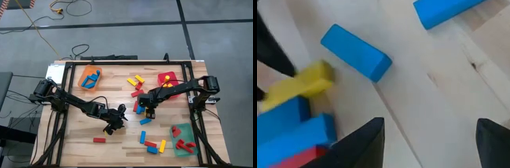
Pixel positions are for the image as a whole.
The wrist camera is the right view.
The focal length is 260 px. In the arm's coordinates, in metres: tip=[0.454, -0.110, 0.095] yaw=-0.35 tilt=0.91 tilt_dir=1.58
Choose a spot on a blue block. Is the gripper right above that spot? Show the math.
Blue block: at (356, 52)
Spot straight below the gripper: (473, 162)
Error right in the image ≈ -0.086 m
Error up in the image ≈ 0.098 m
Image right, in the arm's axes = (cos(yaw), sin(yaw)) = (cos(-0.35), sin(-0.35)) = (0.939, -0.343)
Image up, in the arm's axes = (-sin(yaw), cos(yaw)) = (0.343, 0.939)
Move = error right × image right + error up × image up = -0.086 × (0.939, -0.343) + 0.098 × (0.343, 0.939) = (-0.047, 0.122) m
Goal = tip + move = (0.454, -0.110) + (-0.047, 0.122) = (0.407, 0.012) m
Distance to move = √((-0.047)² + 0.122²) = 0.131 m
Lined up (within 0.02 m)? 0.131 ≥ 0.02, so no
